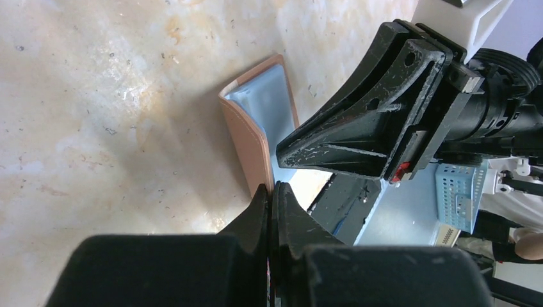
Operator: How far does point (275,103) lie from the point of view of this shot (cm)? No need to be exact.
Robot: 22
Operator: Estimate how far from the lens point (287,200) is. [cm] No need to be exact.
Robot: 12
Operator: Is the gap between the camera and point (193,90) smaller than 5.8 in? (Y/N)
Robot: N
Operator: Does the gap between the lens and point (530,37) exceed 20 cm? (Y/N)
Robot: Y
